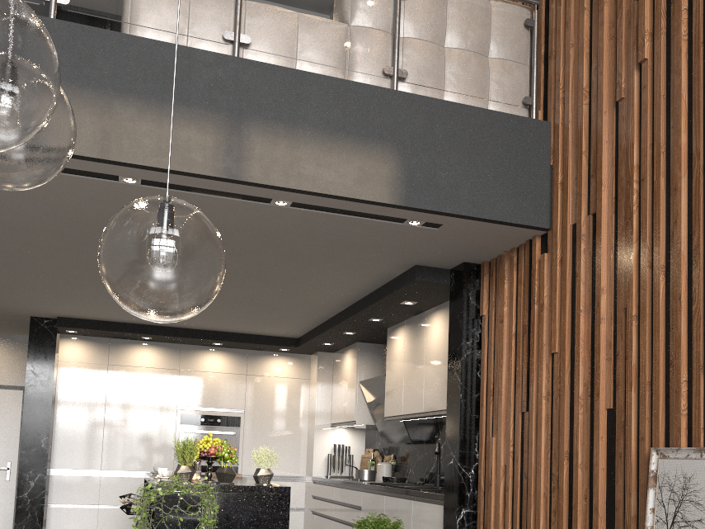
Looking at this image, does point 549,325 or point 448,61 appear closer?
point 549,325

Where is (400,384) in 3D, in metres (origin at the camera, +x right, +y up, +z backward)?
(0.41, -1.00, -6.04)

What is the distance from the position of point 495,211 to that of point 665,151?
0.92 meters

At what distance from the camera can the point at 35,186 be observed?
1393mm

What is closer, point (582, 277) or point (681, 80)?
point (681, 80)

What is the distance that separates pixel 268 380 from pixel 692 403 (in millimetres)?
5809

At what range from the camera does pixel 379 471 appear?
22.8ft

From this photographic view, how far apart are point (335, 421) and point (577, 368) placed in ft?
14.9

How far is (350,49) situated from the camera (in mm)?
3984

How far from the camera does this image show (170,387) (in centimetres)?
775

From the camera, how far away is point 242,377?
802 cm

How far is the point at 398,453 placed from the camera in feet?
22.9

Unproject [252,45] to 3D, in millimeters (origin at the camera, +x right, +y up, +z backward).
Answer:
(-490, 1053, -3815)

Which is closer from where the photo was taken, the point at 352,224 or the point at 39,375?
the point at 352,224

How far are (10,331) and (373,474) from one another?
4.51 metres

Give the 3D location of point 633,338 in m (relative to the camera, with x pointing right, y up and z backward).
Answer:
(1.25, -0.33, -3.20)

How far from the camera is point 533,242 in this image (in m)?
4.15

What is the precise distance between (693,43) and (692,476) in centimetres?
179

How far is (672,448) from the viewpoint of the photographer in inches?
111

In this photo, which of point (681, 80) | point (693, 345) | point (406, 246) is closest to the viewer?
point (693, 345)

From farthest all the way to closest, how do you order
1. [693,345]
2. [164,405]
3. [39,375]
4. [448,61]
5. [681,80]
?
[164,405] > [39,375] > [448,61] > [681,80] > [693,345]

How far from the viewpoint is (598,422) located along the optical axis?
130 inches

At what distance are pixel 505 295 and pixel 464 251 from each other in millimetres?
375
